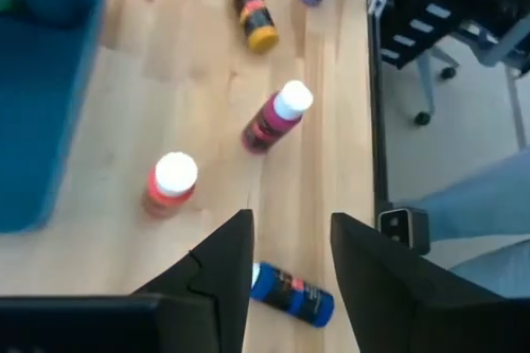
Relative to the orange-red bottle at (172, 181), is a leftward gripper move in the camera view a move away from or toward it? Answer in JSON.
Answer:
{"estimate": "toward"}
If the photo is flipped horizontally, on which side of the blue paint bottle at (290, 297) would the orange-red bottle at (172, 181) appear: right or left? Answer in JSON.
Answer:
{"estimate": "right"}
